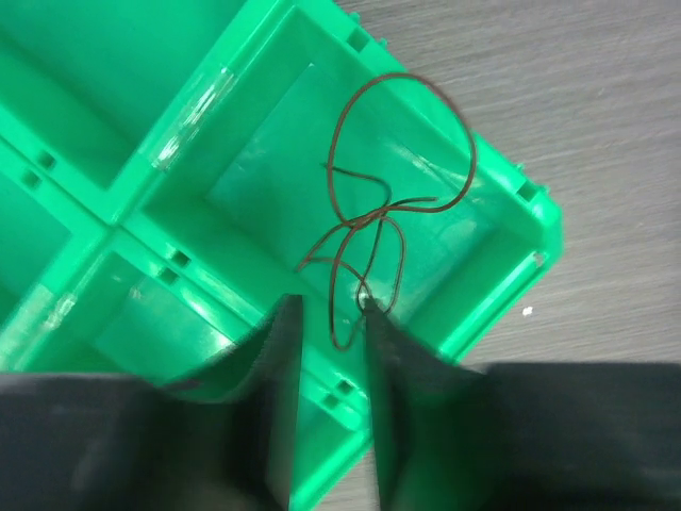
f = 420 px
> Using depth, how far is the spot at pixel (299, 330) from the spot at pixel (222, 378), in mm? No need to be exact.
~46 millimetres
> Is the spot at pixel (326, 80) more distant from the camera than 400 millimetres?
no
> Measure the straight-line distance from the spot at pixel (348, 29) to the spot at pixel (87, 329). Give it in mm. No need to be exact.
~201 millimetres
